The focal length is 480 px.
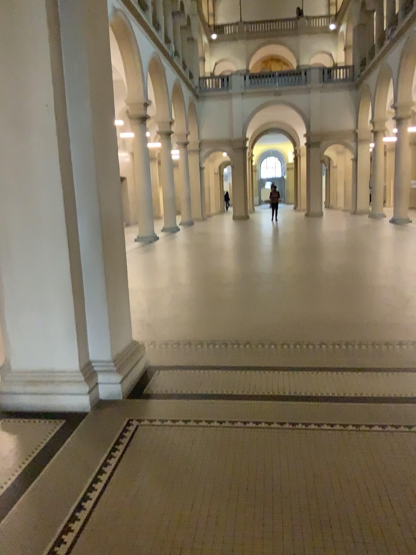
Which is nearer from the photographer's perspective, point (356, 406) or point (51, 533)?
point (51, 533)

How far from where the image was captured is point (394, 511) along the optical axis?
2301mm

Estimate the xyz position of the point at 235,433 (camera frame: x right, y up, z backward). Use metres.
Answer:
(0.17, -1.00, -3.09)

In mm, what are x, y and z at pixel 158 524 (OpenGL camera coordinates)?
(-230, -1140, -2238)

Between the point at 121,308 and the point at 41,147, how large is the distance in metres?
1.35

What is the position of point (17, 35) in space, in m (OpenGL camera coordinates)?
(-1.28, 1.62, -3.22)

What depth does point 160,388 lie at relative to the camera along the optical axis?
152 inches

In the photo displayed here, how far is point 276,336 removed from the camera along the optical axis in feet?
15.7

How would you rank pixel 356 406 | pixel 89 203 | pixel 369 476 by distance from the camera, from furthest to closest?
pixel 89 203
pixel 356 406
pixel 369 476

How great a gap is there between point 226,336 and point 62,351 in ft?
5.96

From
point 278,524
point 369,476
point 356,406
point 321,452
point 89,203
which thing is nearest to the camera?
point 278,524

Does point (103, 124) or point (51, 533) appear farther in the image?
point (103, 124)

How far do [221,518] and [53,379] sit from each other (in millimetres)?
1811

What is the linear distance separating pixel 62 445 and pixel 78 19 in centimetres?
293

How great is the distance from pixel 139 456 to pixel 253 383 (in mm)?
1268

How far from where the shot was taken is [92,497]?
2490 mm

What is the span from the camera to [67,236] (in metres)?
3.48

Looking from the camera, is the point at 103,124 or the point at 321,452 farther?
the point at 103,124

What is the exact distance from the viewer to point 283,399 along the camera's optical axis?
3561 millimetres

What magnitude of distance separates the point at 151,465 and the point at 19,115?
8.06ft

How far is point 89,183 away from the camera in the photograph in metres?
3.65

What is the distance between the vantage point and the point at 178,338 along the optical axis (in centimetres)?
489

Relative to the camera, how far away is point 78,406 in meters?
3.48
